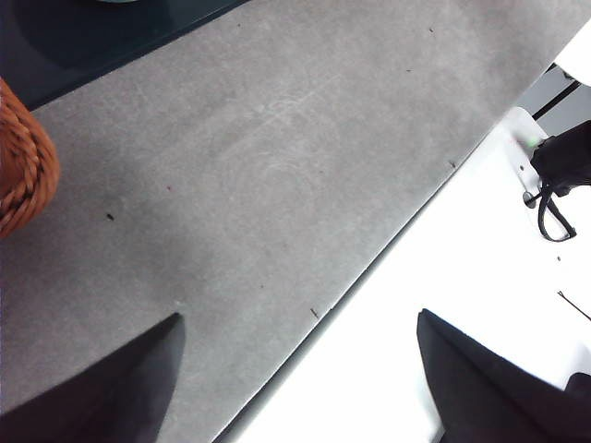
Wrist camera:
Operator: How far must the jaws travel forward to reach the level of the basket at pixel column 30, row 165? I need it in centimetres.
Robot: The basket at pixel column 30, row 165: 9.8 centimetres.
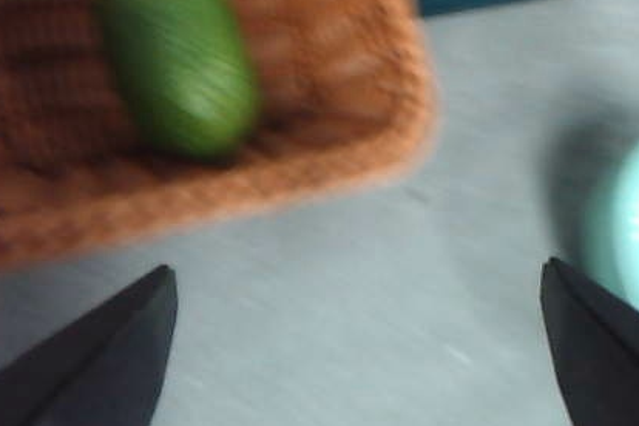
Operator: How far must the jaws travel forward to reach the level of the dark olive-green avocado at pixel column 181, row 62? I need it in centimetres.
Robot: The dark olive-green avocado at pixel column 181, row 62: 13.7 centimetres.
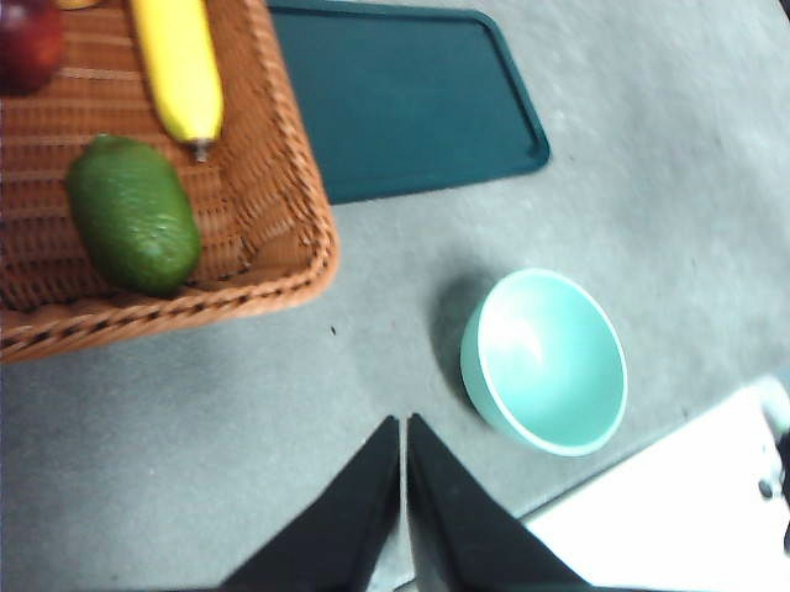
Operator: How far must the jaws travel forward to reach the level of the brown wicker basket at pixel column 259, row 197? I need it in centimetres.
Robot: The brown wicker basket at pixel column 259, row 197: 22.0 centimetres.
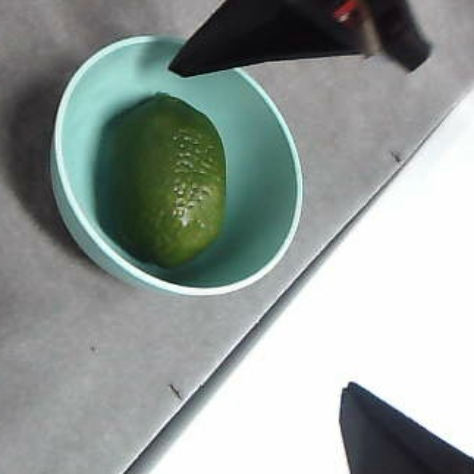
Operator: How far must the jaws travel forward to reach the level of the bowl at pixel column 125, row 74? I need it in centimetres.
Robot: The bowl at pixel column 125, row 74: 22.1 centimetres.
